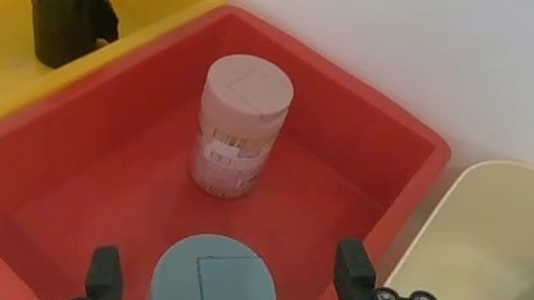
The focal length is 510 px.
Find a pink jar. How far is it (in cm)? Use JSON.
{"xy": [247, 94], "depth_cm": 27.8}
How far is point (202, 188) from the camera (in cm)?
32.8
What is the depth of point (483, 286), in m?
0.324
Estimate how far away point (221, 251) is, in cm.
20.8
